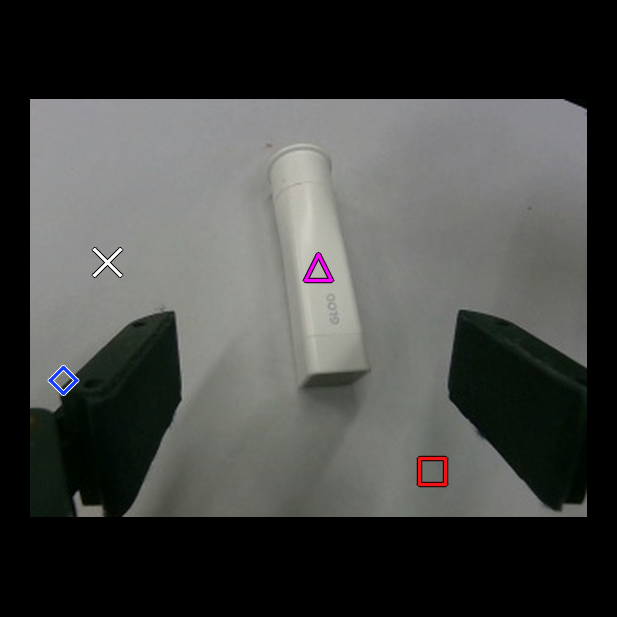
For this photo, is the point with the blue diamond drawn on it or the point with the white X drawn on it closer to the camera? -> The point with the blue diamond drawn on it.
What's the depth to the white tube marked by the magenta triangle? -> ~129 mm.
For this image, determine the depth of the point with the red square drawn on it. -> ~129 mm.
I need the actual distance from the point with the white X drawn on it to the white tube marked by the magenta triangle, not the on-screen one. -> ~78 mm.
